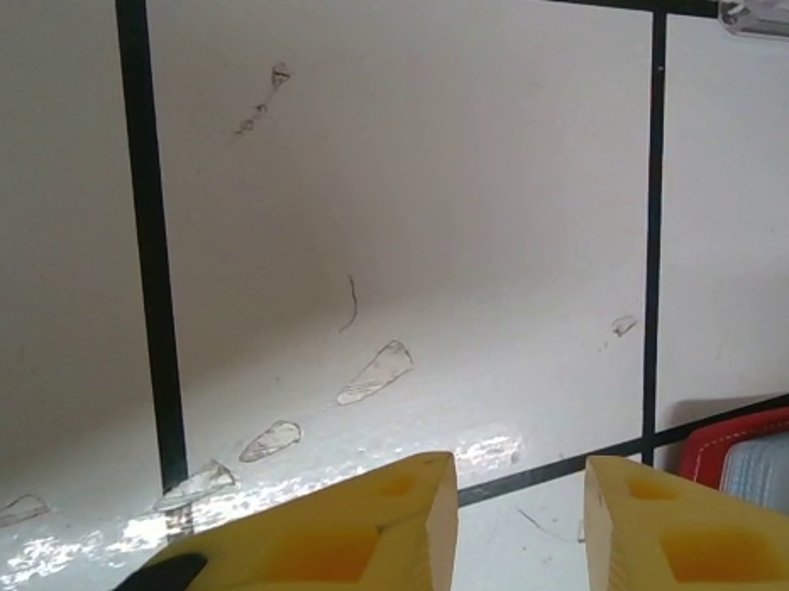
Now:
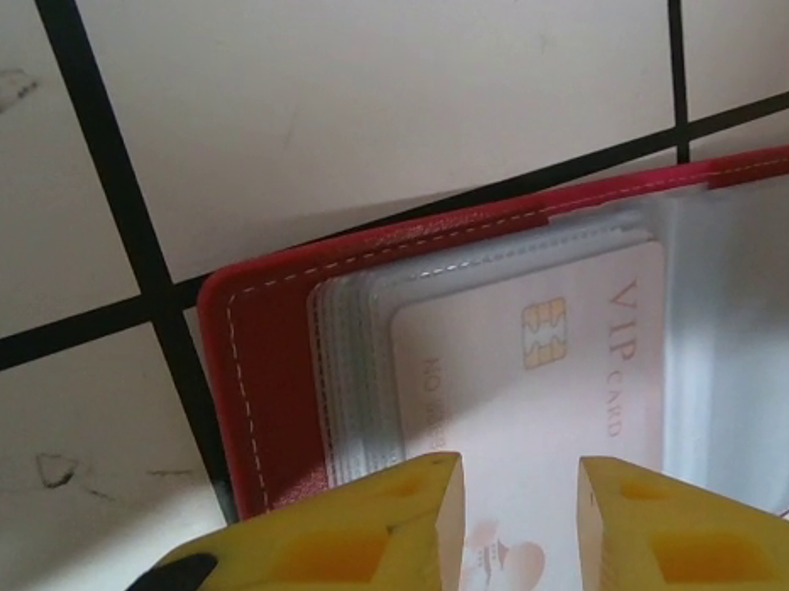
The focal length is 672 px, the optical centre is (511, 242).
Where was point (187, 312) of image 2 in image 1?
[656, 449]
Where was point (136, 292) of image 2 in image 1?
[639, 435]
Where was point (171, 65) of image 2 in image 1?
[684, 315]
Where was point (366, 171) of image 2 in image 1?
[746, 378]
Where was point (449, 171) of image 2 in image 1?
[781, 381]
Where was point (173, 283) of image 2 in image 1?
[656, 433]
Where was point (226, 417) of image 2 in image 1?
hidden
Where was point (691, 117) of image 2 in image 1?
out of view
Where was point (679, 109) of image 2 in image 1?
out of view
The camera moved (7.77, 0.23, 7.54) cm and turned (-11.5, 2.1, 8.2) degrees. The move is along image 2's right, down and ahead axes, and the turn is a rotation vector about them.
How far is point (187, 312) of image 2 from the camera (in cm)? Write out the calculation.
Same point in image 1: (656, 449)
Lens distortion: small
With the camera's turn undone = (656, 449) rotated by (11.5, -2.1, -8.2) degrees = (643, 288)
Disparity in x = 643 - 187 = 456 px
Pixels from centre = 643 - 511 = 132 px
Depth = (focal length × move right - pixels from centre × move ahead) / disparity = (672 × 7.77 - 132 × 7.54) / 456 = (5221.44 - 995.28) / 456 = 4226.16 / 456 = 9.3 cm
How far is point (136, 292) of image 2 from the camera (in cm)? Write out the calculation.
Same point in image 1: (639, 435)
Lens distortion: small
With the camera's turn undone = (639, 435) rotated by (11.5, -2.1, -8.2) degrees = (626, 277)
Disparity in x = 626 - 136 = 490 px
Pixels from centre = 626 - 511 = 115 px
Depth = (focal length × move right - pixels from centre × move ahead) / disparity = (672 × 7.77 - 115 × 7.54) / 490 = (5221.44 - 867.1) / 490 = 4354.34 / 490 = 8.9 cm
